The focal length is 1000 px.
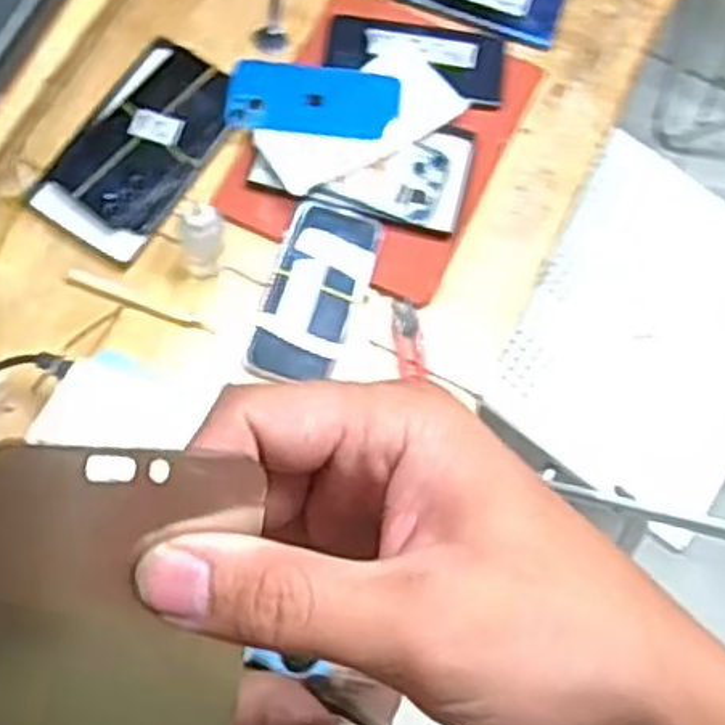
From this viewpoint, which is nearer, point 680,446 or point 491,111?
point 491,111

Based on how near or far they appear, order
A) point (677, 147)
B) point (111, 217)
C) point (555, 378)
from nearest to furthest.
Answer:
point (111, 217) < point (555, 378) < point (677, 147)

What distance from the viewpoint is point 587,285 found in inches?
44.06

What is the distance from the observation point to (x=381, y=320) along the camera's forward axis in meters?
0.802

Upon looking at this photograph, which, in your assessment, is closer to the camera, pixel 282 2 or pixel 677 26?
pixel 282 2

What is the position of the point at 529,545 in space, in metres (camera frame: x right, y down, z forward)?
(0.037, 0.041, 0.229)

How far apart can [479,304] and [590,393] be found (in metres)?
0.345

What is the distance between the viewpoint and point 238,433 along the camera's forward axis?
23.8 centimetres

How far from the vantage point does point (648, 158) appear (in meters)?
1.120

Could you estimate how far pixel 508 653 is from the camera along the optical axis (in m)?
0.219

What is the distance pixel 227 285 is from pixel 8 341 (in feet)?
0.586

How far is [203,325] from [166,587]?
576 mm

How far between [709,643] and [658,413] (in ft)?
2.958

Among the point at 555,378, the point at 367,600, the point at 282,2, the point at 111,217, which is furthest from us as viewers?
the point at 555,378

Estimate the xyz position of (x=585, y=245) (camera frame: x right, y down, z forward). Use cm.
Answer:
(24.2, -12.8, 111.2)

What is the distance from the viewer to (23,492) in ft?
1.022

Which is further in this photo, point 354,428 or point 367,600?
point 354,428

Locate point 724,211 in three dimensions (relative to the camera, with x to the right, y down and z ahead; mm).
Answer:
(393, -165, 1125)

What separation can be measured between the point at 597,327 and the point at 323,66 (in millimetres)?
457

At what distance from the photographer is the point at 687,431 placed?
3.648 feet

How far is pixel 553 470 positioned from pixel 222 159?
0.514 m

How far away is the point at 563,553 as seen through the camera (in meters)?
0.232

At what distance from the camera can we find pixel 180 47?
2.747ft
